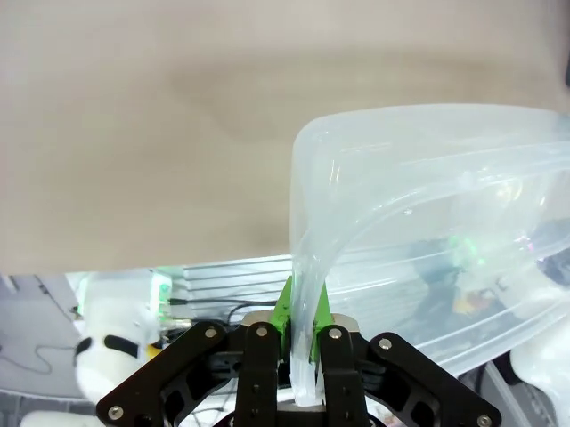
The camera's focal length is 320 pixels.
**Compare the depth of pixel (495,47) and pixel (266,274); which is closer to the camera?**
pixel (495,47)

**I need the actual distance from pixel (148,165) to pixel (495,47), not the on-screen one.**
approximately 432 millimeters

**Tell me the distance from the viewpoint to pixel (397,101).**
approximately 326 millimeters

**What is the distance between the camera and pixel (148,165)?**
approximately 308 millimeters

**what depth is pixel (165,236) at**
approximately 362 millimeters

